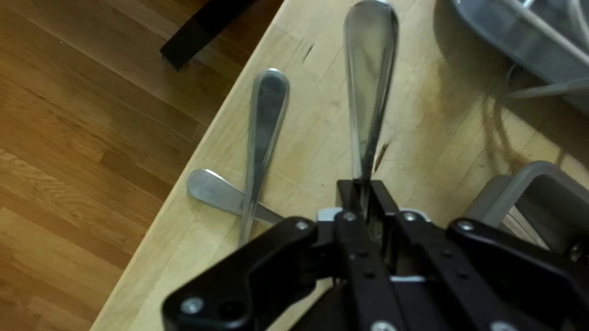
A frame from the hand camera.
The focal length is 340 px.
- Answer this for the image: point (x=188, y=242) closer to the camera than point (x=72, y=283)? Answer yes or no.
- Yes.
- Under 200cm from the camera, point (x=135, y=113)? Answer yes or no.
- Yes.
- Let me check the distance from point (x=72, y=283) to point (x=390, y=168). Report lengths in centimetres. Reply in plain English.
- I get 131.9cm.
- Compute the norm of the vector from the counter seen at (x=178, y=251) to point (x=135, y=113). Report lengths in centimetres. Reply in plain English.
- Somewhere around 99.3cm.
- Say whether the counter seen at (x=178, y=251) is located less than 30cm from the camera that shot this. Answer yes or no.
- Yes.
- Point (x=525, y=106) is less than 10cm from camera, true? Answer yes or no.
- No.
